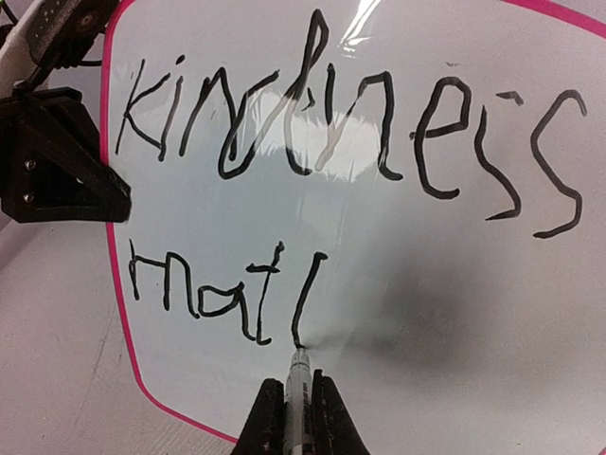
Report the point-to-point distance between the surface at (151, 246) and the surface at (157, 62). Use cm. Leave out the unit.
9.5
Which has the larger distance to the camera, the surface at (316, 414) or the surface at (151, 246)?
surface at (151, 246)
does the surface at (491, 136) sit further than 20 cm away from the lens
no
